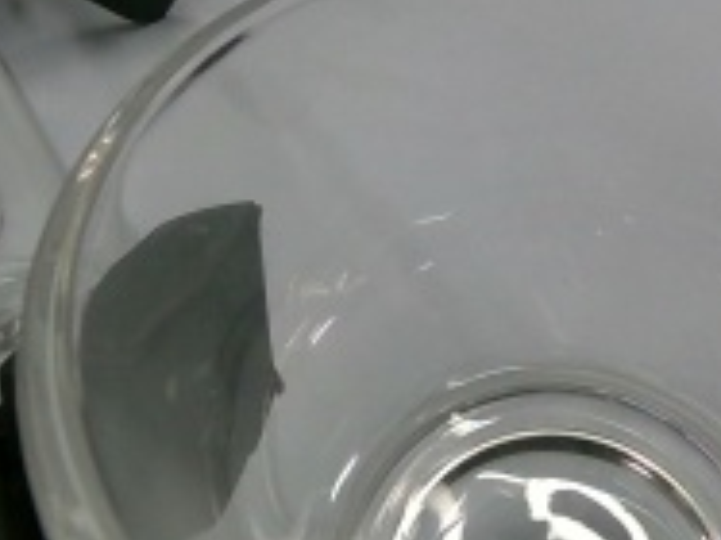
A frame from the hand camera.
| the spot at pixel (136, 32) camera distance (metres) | 0.257 |
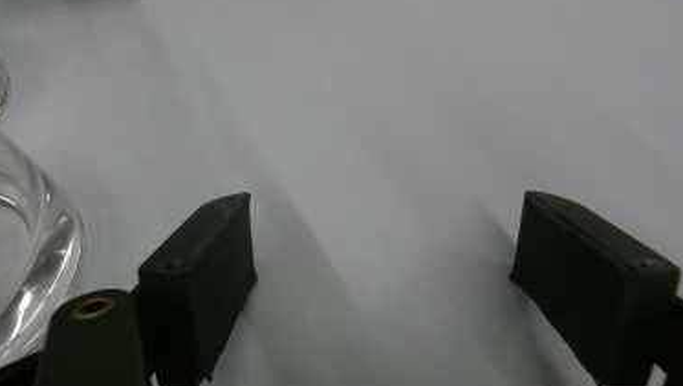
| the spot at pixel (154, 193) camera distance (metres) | 0.120 |
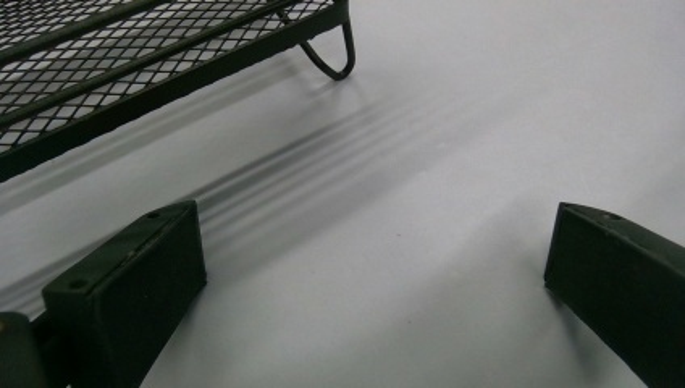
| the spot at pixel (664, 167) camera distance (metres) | 0.113 |
